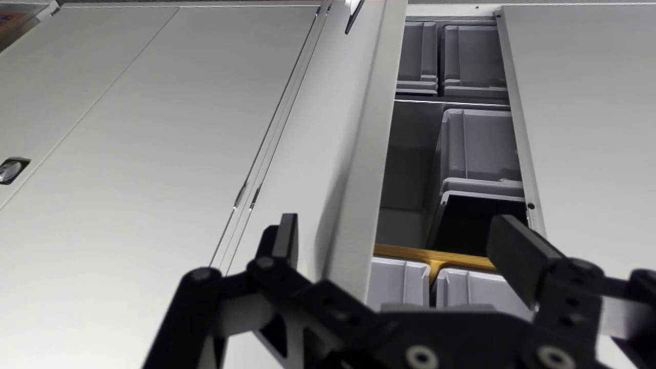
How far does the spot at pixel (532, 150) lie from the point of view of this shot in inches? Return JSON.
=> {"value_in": 34.0}
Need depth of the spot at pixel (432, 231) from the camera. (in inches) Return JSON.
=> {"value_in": 40.9}
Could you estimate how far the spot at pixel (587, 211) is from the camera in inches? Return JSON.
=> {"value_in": 29.2}
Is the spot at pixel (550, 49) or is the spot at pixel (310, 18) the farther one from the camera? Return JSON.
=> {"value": "spot at pixel (310, 18)"}
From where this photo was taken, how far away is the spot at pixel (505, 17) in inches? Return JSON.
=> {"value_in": 48.9}
